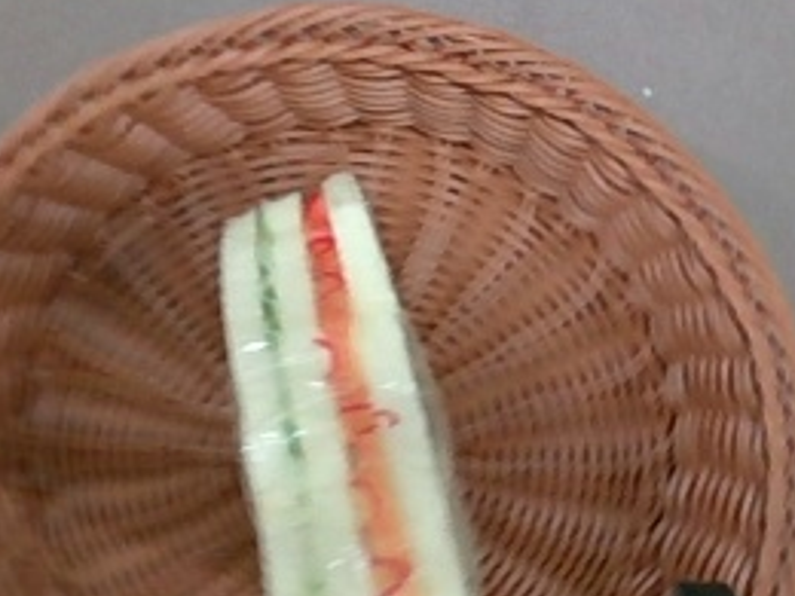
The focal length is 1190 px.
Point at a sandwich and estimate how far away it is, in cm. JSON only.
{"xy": [340, 444], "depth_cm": 31.9}
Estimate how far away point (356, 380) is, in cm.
32.8
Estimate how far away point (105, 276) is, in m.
0.40
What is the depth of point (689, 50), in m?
0.40
